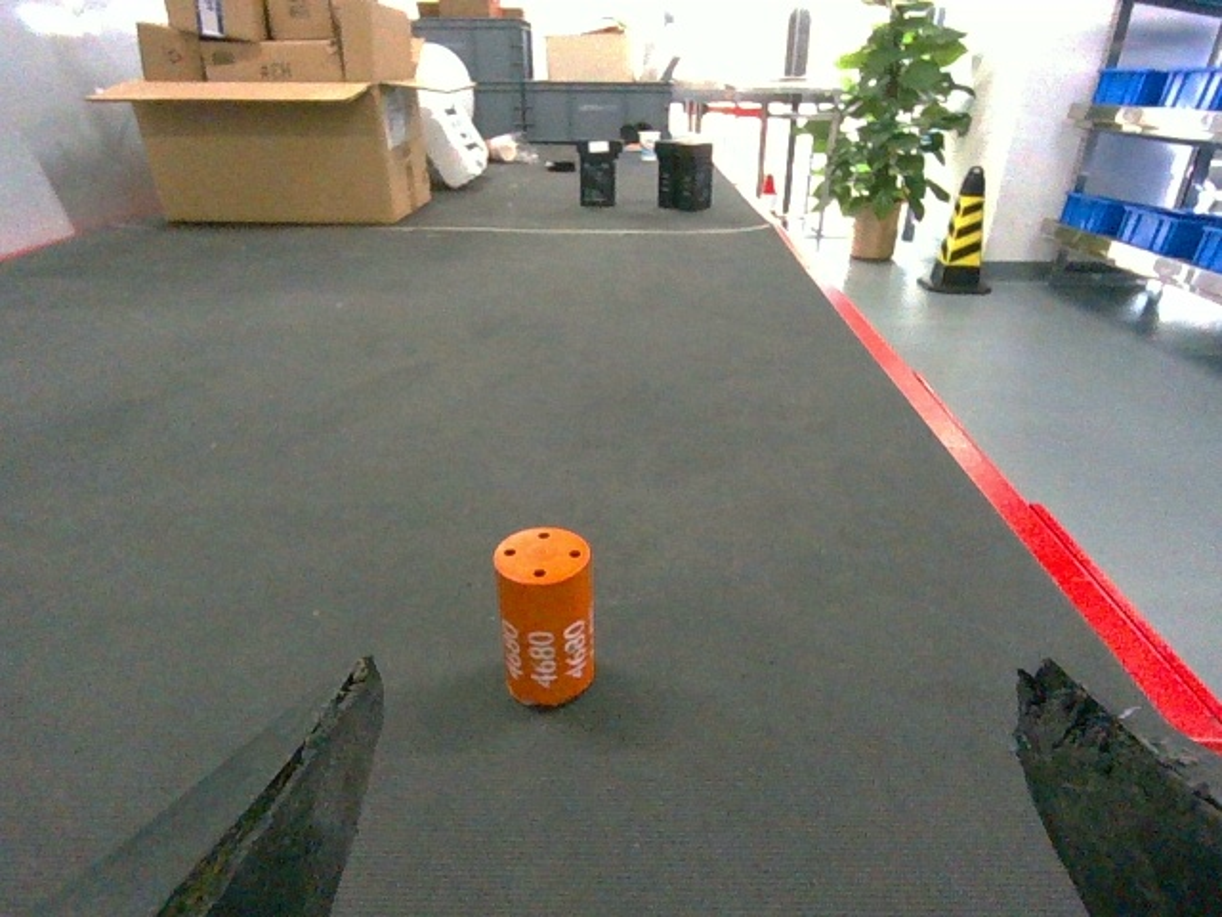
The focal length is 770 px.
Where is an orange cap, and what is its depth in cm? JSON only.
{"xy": [545, 583], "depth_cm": 33.8}
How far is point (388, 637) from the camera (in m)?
0.423
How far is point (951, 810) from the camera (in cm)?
32.3
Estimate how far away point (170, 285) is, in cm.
108.9
